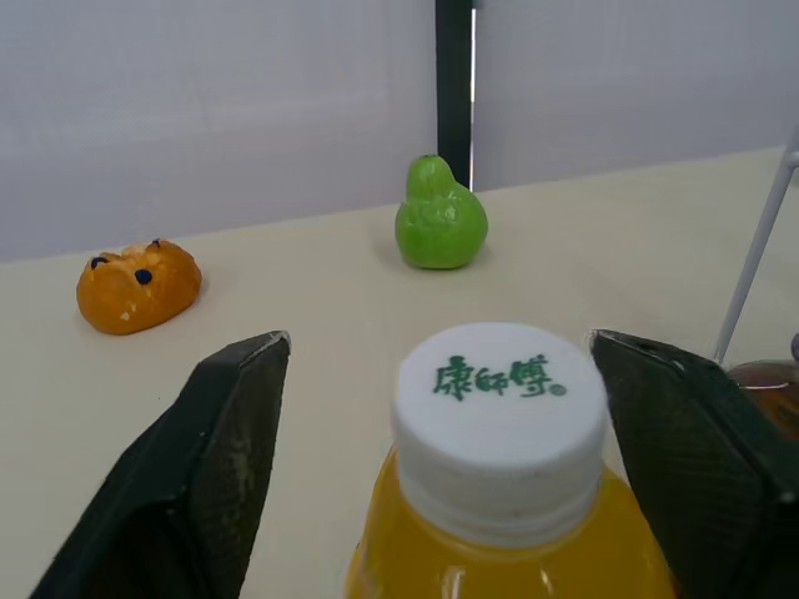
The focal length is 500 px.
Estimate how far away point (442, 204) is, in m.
0.370
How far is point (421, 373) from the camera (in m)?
0.077
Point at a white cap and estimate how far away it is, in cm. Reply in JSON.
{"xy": [497, 439], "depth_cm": 6.6}
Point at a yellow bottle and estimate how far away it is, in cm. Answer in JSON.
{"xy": [497, 504], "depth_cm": 6.6}
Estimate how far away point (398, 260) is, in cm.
41.2
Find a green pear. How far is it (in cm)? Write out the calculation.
Pixel: (442, 224)
Opposite edges: (430, 267), (454, 178)
Size in pixels = √((454 - 430)² + (267 - 178)²) = 92 px
Real size ≈ 7.1 cm
Distance from the camera = focal length × real size / size in pixels = 500 × 7.1 / 92 = 38.6 cm
